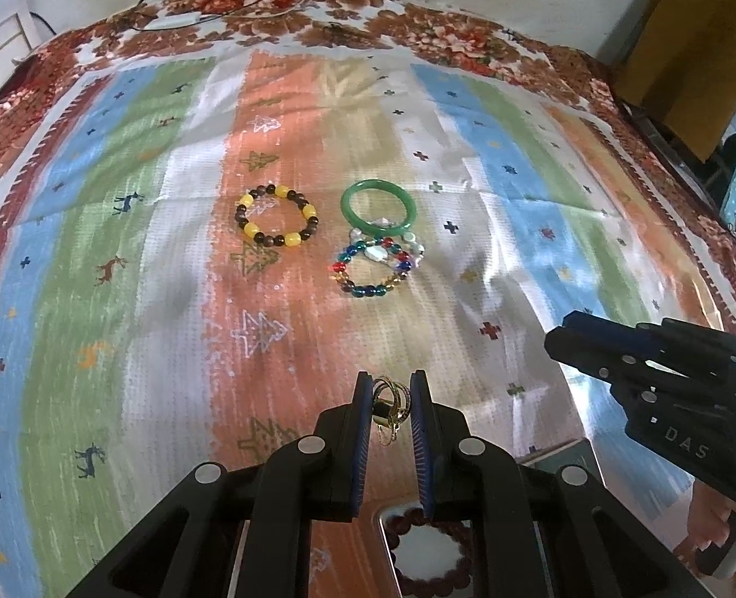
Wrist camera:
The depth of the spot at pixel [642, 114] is 29.7 in.
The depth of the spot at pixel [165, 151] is 12.4 in.
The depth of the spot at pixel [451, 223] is 13.2 in.
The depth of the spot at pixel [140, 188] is 11.1 in.
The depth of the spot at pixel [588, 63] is 29.7 in.
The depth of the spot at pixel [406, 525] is 7.2 in.
